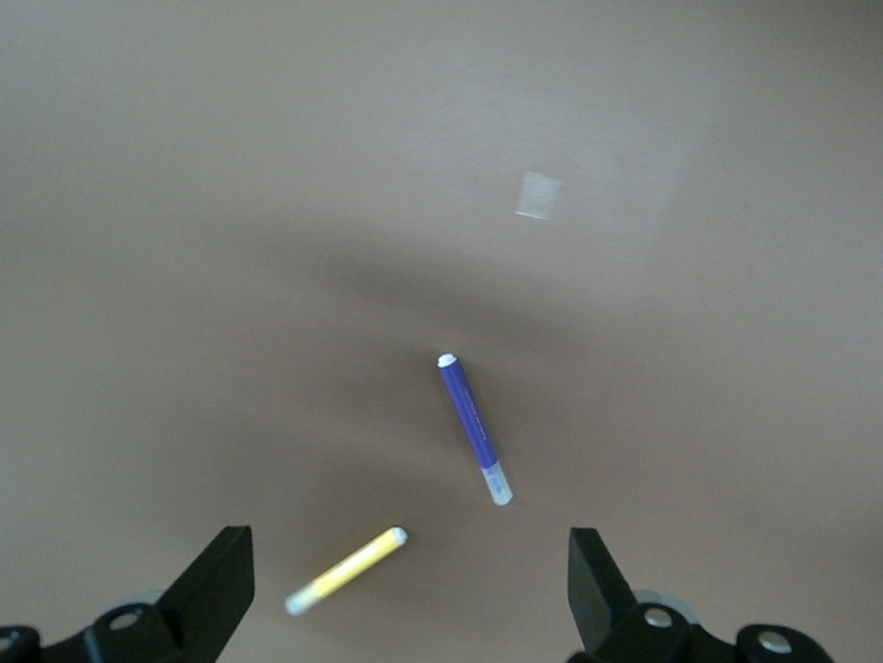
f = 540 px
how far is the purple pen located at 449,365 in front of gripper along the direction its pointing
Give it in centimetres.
24.8cm
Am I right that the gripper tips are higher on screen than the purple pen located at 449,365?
no
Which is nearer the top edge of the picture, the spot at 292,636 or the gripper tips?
the gripper tips
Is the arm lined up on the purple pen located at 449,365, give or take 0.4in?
no
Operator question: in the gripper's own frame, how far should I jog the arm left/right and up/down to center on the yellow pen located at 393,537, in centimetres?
3.4cm to the left, 13.3cm down
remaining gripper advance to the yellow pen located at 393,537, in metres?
0.279m
